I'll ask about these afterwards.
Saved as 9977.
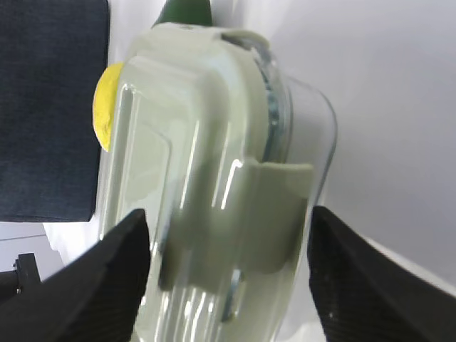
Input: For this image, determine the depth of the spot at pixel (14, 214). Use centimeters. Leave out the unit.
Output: 34.6
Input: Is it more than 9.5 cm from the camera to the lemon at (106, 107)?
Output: yes
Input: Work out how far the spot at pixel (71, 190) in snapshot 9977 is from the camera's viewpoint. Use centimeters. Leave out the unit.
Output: 36.3
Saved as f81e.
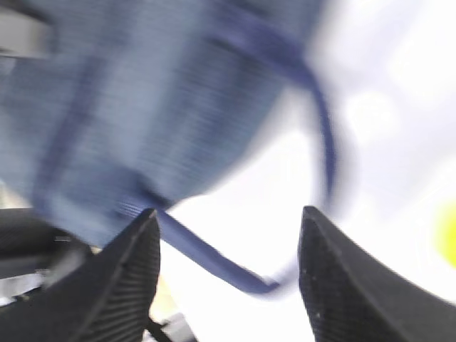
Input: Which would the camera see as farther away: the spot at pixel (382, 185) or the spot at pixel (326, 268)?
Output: spot at pixel (382, 185)
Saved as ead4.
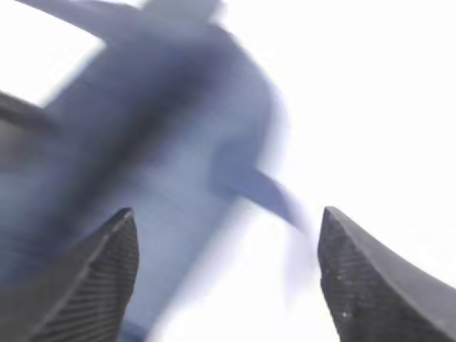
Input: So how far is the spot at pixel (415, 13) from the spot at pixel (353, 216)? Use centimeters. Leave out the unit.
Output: 18.7
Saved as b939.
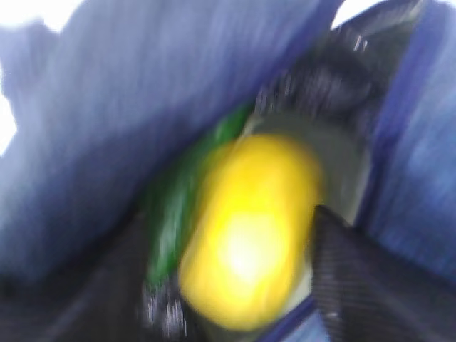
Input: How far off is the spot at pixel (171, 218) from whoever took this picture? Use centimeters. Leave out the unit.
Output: 10.4
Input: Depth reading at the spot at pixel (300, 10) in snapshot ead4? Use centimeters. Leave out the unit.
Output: 36.0
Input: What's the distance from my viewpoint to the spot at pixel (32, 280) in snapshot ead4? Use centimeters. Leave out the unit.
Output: 7.6
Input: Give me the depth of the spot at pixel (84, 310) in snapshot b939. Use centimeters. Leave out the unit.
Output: 6.4
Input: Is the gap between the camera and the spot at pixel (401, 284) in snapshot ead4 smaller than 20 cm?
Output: yes
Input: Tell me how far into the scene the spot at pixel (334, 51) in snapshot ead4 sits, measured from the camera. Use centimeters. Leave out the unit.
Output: 33.2
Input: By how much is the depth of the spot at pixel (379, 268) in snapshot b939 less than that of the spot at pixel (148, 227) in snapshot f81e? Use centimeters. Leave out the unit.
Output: 2.5
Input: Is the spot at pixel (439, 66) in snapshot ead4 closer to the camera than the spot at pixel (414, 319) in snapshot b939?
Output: no
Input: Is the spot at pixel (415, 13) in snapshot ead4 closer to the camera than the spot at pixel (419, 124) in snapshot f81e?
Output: no
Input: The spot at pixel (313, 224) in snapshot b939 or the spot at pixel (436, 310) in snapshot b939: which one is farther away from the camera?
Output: spot at pixel (313, 224) in snapshot b939
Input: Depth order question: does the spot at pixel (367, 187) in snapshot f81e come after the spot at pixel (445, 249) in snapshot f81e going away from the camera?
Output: yes
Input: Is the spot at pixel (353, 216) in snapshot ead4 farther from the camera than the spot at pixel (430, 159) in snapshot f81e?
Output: yes
